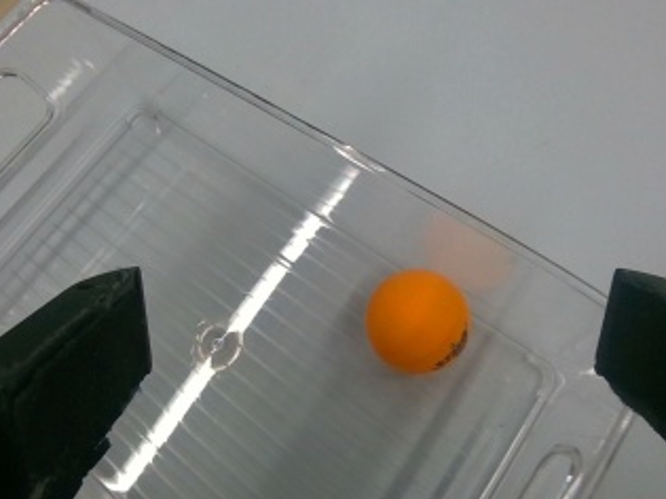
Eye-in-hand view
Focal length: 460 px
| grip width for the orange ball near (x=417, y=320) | 0.037 m |
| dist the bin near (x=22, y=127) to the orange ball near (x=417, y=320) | 0.261 m |
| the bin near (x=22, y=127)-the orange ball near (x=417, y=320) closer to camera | the orange ball |
